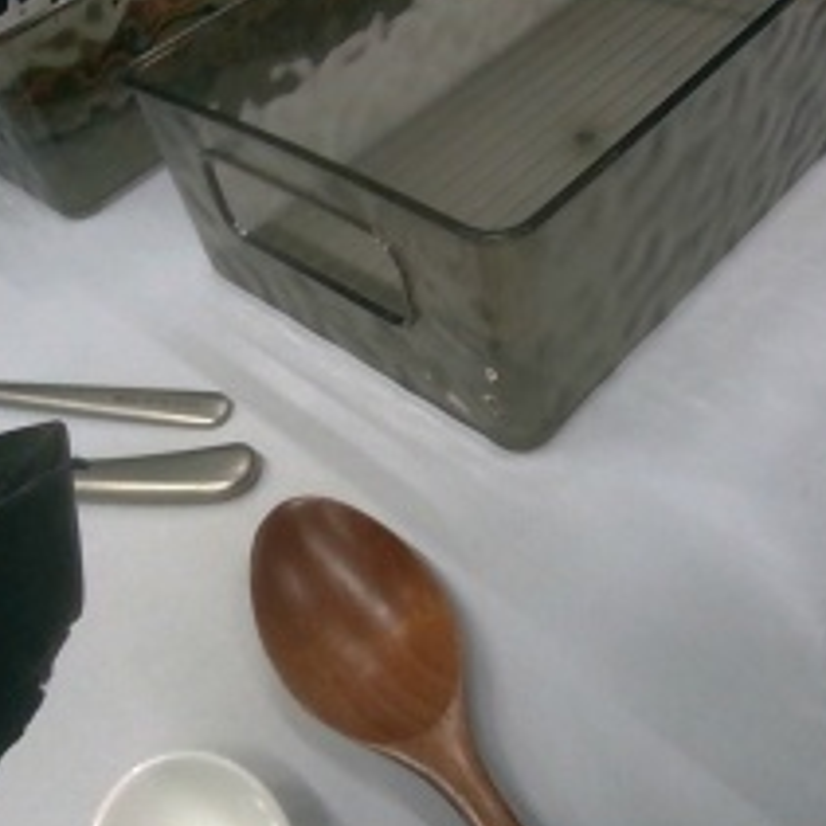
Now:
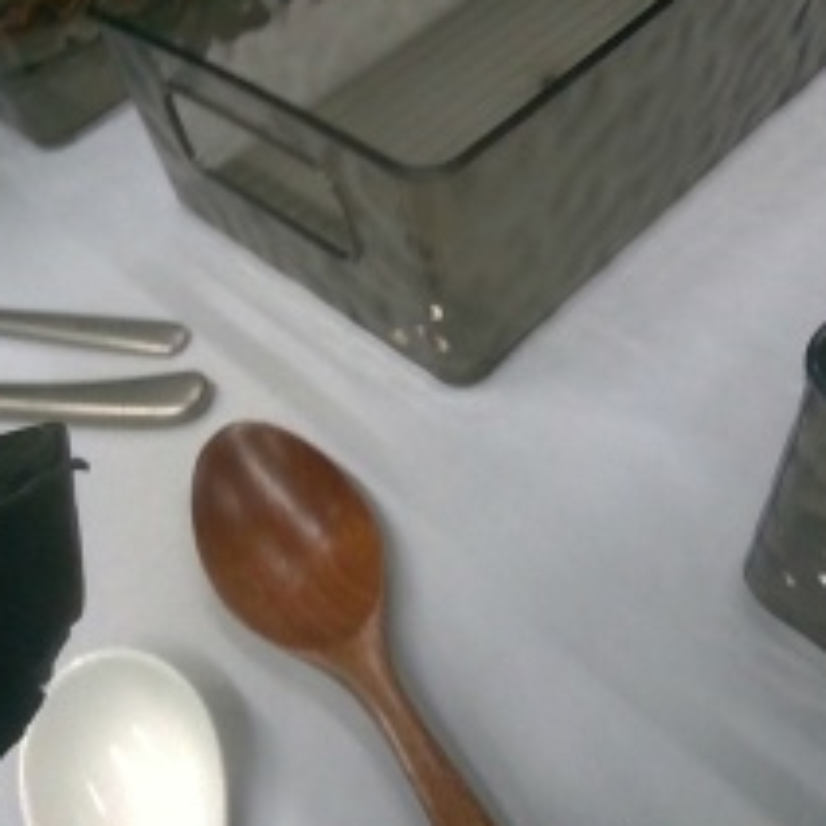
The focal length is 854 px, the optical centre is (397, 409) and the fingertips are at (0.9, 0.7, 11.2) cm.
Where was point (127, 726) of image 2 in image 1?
out of view
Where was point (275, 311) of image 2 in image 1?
[320, 377]
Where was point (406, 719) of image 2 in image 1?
[500, 818]
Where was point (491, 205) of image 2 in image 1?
[559, 266]
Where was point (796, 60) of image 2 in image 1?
out of view
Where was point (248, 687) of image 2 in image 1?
[324, 788]
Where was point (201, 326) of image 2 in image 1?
[242, 396]
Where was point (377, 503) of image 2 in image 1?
[445, 579]
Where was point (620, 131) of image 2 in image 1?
[680, 185]
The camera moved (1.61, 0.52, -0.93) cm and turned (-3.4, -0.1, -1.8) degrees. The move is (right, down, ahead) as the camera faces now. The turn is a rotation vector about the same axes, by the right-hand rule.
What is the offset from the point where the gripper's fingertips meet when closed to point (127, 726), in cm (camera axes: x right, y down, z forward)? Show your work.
In image 1: out of view, so can't triangulate
Estimated depth ~ 18.4 cm
Right of the camera = (x - centre x) * depth / focal length = (127 - 397) * 18.4 / 854 = -5.8 cm
Down from the camera = (y - centre y) * depth / focal length = (726 - 409) * 18.4 / 854 = 6.8 cm
Offset = (right, down, depth) - fingertips = (-5.8, 6.8, 18.4) - (0.9, 0.7, 11.2) = (-6.7, 6.1, 7.2) cm
If I closed now, would that point be between the fingertips? no
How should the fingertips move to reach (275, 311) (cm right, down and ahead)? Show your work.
In image 1: (320, 377)
Lens distortion: small
With the camera's turn undone = (320, 377) rotated by (3.4, 0.1, 1.8) degrees = (323, 324)
Disparity in x = 323 - 275 = 48 px
Pixels from centre = 323 - 397 = -74 px
Depth = (focal length * move right - pixels from centre * move ahead) / disparity = (854 * 1.61 - (-74) * (-0.93)) / 48 = (1374.94 - 68.82) / 48 = 1306.12 / 48 = 27.2 cm
Right of the camera = (x - centre x) * depth / focal length = (275 - 397) * 27.2 / 854 = -3.9 cm
Down from the camera = (y - centre y) * depth / focal length = (311 - 409) * 27.2 / 854 = -3.1 cm
Offset = (right, down, depth) - fingertips = (-3.9, -3.1, 27.2) - (0.9, 0.7, 11.2) = (-4.8, -3.8, 16.0) cm
If I closed now, would that point be between the fingertips? no
